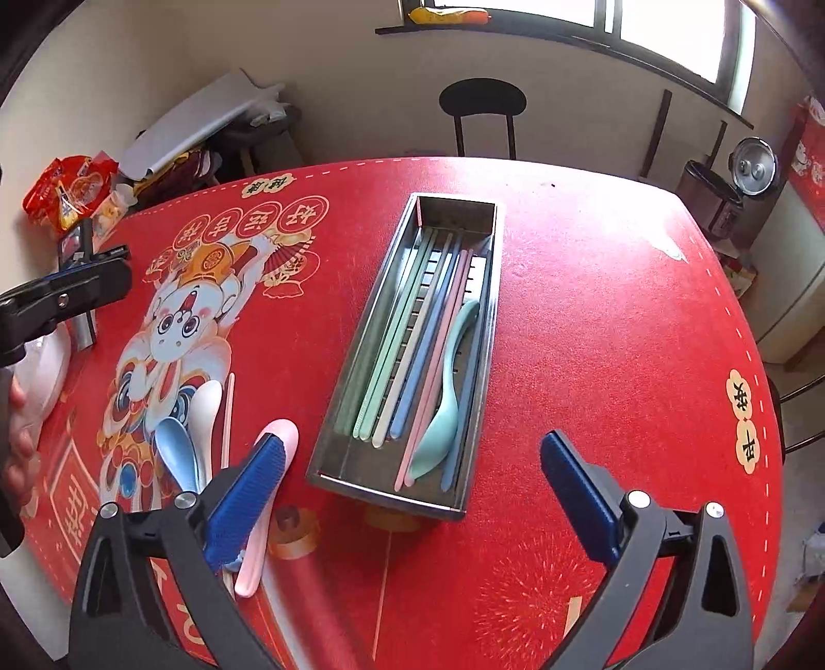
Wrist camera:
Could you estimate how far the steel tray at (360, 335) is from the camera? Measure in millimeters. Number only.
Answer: 223
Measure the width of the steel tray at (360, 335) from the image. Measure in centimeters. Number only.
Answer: 9.4
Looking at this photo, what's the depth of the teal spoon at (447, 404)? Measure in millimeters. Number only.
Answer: 201
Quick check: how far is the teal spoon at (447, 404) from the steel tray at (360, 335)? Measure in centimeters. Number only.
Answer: 7.7
